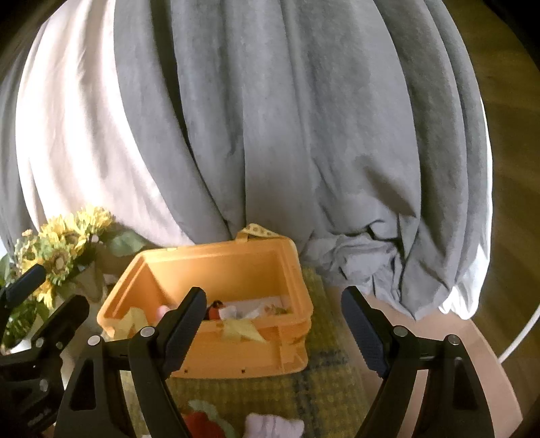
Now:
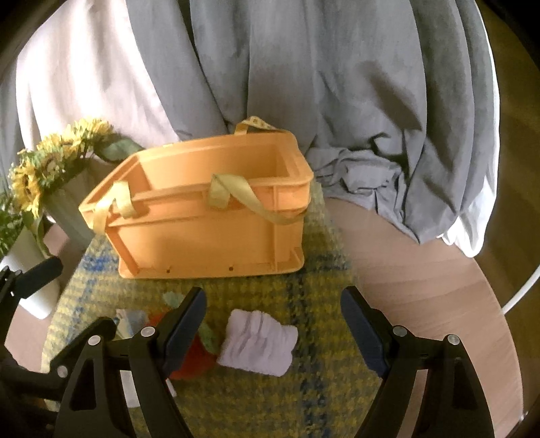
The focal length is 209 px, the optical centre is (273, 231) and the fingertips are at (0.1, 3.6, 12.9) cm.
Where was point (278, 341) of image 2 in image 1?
[289, 434]
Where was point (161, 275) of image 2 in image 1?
[179, 374]
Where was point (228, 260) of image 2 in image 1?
[240, 364]
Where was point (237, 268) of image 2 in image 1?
[249, 371]
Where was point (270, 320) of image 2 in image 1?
[282, 420]
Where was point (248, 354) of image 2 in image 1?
out of view
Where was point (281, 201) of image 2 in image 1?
[285, 333]
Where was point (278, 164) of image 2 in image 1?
[279, 271]
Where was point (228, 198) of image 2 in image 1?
[240, 337]
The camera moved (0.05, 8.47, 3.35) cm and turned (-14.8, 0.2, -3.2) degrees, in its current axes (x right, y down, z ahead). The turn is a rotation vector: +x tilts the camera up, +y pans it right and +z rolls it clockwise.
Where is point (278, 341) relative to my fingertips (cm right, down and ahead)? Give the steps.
In image 1: (289, 434)
Lens distortion: too large to triangulate
Estimated depth ≈ 16.3 cm
Right of the camera ≈ 0.5 cm
Down from the camera ≈ 9.6 cm
From the fingertips = (right, down, depth) − fingertips = (0.5, 9.6, 16.3) − (0.1, 3.6, 12.9) = (0.4, 6.0, 3.4) cm
Is that point where the fingertips would close? no
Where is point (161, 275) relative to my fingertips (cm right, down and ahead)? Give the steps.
In image 1: (179, 374)
Lens distortion: too large to triangulate
Estimated depth ≈ 26.3 cm
Right of the camera ≈ -16.0 cm
Down from the camera ≈ 6.3 cm
From the fingertips = (right, down, depth) − fingertips = (-16.0, 6.3, 26.3) − (0.1, 3.6, 12.9) = (-16.1, 2.7, 13.4) cm
Is that point where the fingertips would close? no
